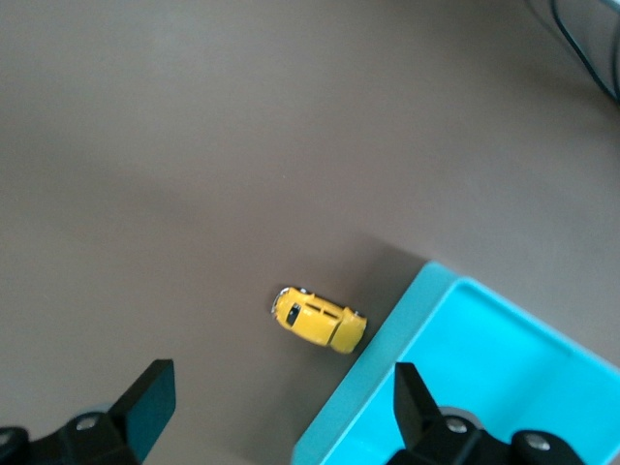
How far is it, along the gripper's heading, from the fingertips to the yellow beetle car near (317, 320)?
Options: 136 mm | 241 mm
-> 241 mm
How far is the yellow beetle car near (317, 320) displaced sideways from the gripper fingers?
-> right by 18 mm
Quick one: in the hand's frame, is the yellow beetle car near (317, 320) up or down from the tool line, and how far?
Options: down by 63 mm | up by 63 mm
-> down by 63 mm
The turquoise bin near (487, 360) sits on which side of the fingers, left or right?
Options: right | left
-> right
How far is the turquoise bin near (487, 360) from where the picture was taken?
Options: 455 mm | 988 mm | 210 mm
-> 455 mm
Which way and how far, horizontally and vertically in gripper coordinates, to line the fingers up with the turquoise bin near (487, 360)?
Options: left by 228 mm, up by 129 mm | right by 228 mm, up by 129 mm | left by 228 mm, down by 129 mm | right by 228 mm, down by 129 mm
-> right by 228 mm, down by 129 mm
